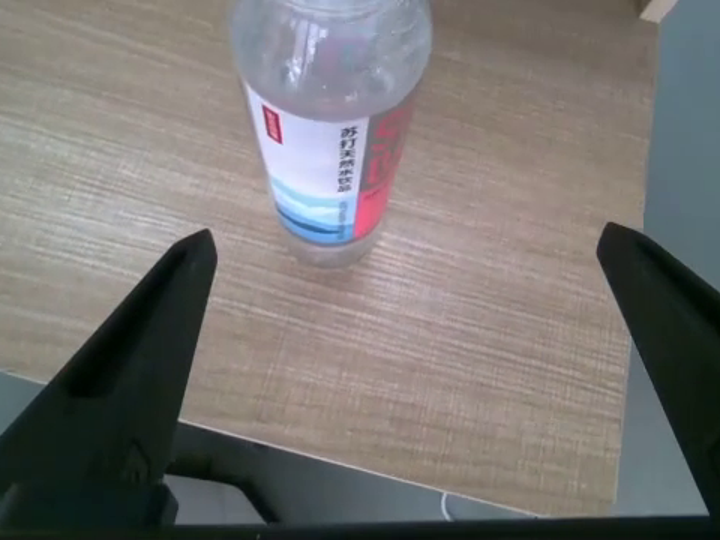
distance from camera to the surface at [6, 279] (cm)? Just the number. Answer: 24.9
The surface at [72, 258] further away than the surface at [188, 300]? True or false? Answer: True.
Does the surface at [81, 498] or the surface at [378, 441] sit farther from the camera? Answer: surface at [378, 441]
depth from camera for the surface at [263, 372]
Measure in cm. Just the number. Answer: 23.8
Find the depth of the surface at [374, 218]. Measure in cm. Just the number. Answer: 21.4
